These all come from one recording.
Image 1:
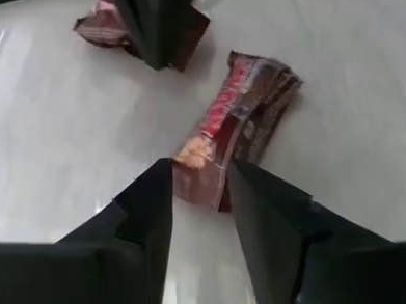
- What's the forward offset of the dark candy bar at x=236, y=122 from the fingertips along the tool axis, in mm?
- 46 mm
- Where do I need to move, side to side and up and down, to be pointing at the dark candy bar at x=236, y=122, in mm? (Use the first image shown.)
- right: 19 mm; up: 2 mm
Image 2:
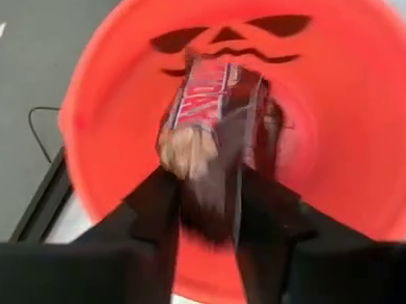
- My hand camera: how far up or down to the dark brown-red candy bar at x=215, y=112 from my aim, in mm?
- up: 26 mm
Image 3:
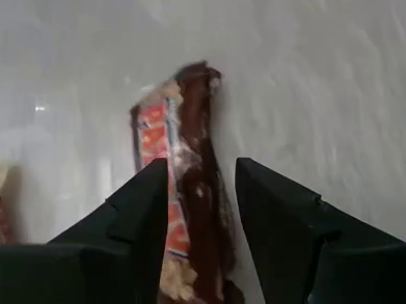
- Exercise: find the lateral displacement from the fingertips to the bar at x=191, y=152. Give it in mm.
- left: 1 mm
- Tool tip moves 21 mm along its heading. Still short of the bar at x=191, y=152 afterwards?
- yes
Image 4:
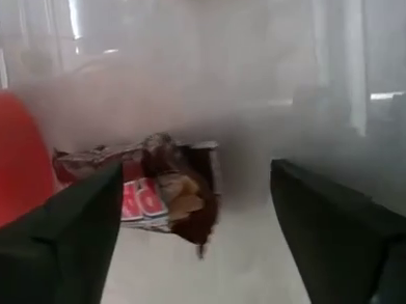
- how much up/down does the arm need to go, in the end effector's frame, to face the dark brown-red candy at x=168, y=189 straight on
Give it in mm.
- down: 10 mm
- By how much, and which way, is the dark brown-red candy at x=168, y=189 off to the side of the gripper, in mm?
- left: 11 mm
